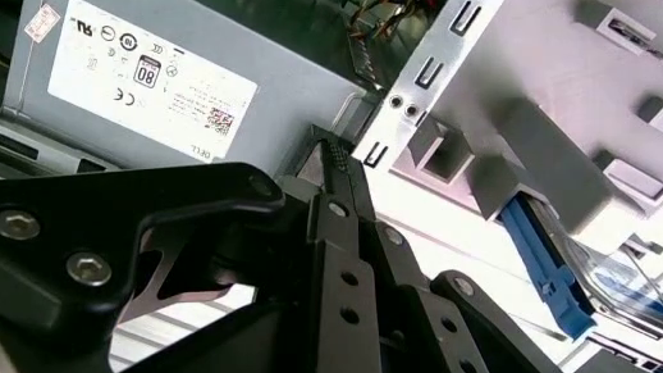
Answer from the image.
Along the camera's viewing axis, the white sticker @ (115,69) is 7.9 in out.
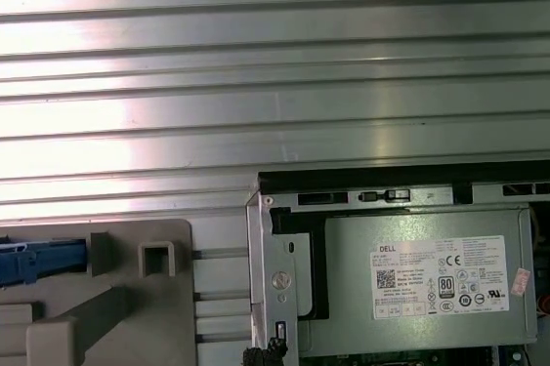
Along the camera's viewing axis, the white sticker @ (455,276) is 8.4 in out.
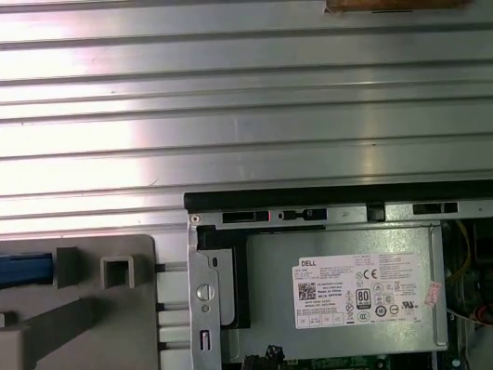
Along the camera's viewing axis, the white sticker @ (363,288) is 8.7 in out.
